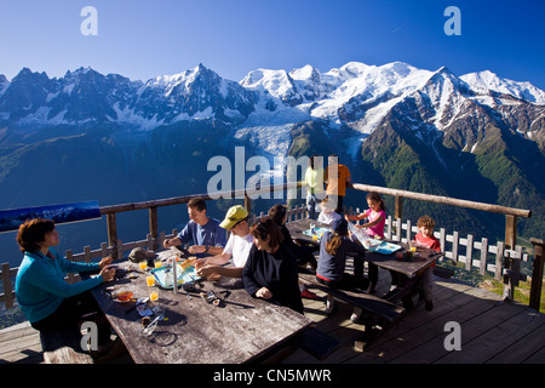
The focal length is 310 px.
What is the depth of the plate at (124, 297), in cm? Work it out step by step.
Endpoints: (115, 298), (133, 295)
True size ≈ 17.0 cm
Size in the image = √((133 − 115)² + (298 − 295)²) = 18 px
Depth = focal length × true size / size in the image = 310 × 17.0 / 18 = 292.8 cm
